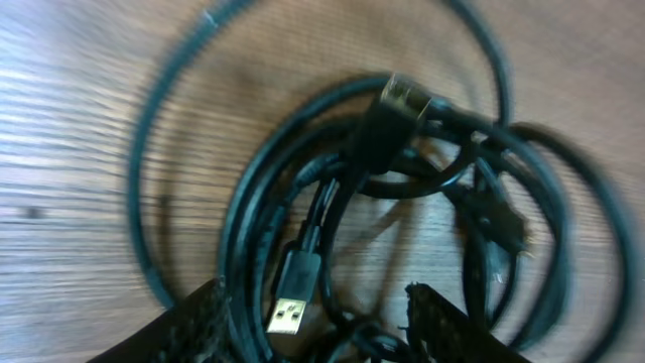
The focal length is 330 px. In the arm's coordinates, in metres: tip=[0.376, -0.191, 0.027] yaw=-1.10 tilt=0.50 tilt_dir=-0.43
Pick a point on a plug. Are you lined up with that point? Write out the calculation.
Plug: at (298, 276)
Spot straight below the gripper: (295, 269)
Offset right in the picture ≈ 0.001 m
Offset up in the picture ≈ -0.003 m
Picture right, in the arm's axes = (cos(yaw), sin(yaw)) = (cos(-1.10), sin(-1.10)) = (0.454, -0.891)
Picture up, in the arm's axes = (-sin(yaw), cos(yaw)) = (0.891, 0.454)
Move = offset right × picture right + offset up × picture up = 0.001 × (0.454, -0.891) + (-0.003) × (0.891, 0.454) = (-0.002, -0.002) m
Target = tip + move = (0.376, -0.191) + (-0.002, -0.002) = (0.374, -0.193) m
Length of the move = √((-0.002)² + (-0.002)²) = 0.003 m
Lined up (within 0.02 m)? 0.003 < 0.02, so yes
